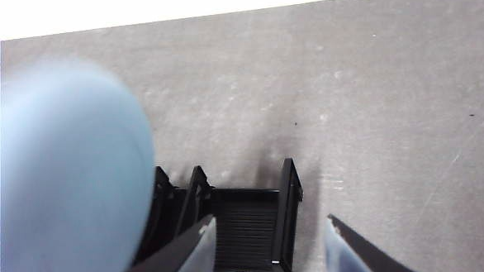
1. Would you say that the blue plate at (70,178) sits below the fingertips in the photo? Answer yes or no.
No.
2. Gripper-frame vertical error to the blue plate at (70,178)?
0.044 m down.
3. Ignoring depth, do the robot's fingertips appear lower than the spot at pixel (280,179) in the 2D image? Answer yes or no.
Yes.
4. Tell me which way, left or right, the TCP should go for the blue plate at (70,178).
Left.
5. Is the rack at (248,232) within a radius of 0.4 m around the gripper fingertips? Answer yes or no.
Yes.
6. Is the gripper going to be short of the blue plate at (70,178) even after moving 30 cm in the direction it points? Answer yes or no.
No.
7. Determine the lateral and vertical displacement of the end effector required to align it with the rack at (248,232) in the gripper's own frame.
0.027 m left, 0.178 m down.
